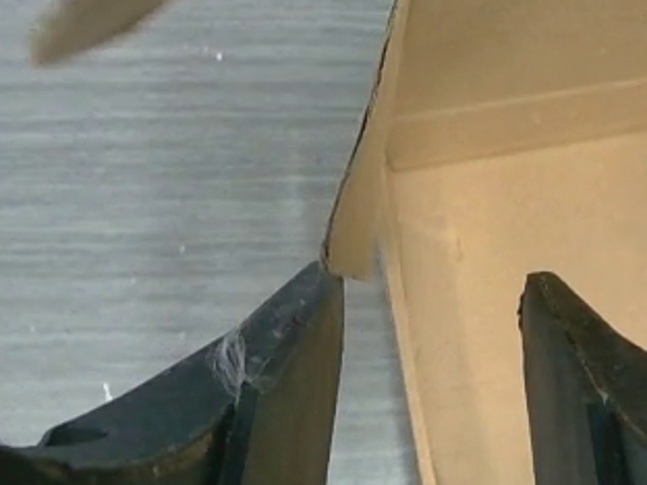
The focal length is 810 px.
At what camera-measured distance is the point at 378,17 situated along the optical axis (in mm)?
348

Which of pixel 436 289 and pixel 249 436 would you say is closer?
pixel 249 436

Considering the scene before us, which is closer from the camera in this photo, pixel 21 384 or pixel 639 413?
pixel 639 413

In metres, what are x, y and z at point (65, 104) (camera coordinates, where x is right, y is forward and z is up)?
(-0.105, 0.349, 0.057)

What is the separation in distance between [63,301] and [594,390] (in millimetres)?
286

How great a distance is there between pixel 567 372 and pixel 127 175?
27.6 cm

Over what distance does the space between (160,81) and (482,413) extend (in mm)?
191

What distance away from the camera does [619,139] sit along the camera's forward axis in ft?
1.105

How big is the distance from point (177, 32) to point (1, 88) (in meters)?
0.075

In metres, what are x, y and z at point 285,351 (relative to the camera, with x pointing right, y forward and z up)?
(-0.004, 0.104, -0.013)

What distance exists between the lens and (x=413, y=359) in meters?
0.322

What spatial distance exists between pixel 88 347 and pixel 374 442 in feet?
0.390

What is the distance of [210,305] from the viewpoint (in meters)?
0.338

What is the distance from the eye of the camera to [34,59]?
35.1cm

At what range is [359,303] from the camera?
33.6cm

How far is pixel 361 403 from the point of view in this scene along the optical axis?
331 mm

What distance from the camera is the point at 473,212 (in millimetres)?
336

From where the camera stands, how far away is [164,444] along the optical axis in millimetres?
73

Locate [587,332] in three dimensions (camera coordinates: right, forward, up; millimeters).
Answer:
(35, 106, -12)

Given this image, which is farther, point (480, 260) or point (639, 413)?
point (480, 260)

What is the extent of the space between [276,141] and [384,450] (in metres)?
0.133
